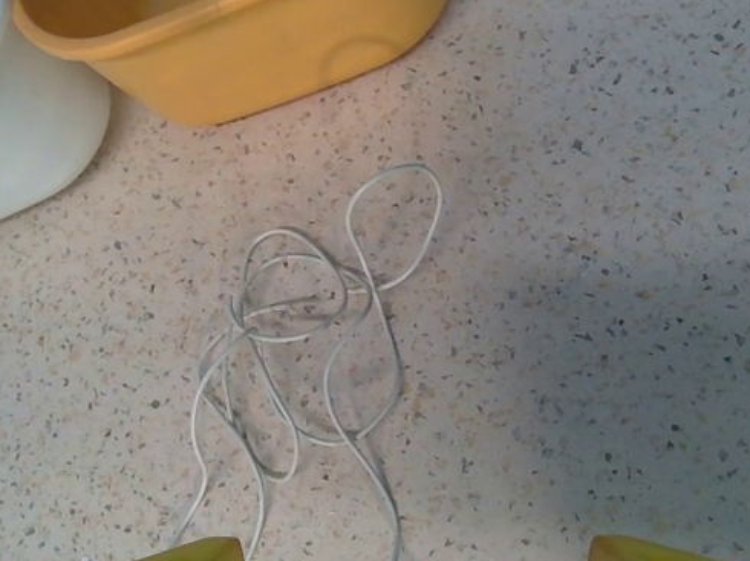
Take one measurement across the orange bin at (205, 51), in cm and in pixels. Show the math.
Real span ≈ 12.3 cm
Edge pixels: (45, 49), (407, 49)
Span in pixels = 407 - 45 = 362 px
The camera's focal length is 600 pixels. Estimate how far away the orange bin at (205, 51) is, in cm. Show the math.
Distance from the camera = focal length * real span / span in pixels = 600 * 12.3 / 362 = 20.4 cm
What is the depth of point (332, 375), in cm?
21.0
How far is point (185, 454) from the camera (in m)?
0.219
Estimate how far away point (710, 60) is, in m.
0.200
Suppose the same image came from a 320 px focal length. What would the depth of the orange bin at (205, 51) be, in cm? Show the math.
Distance from the camera = focal length * real span / span in pixels = 320 * 12.3 / 362 = 10.9 cm
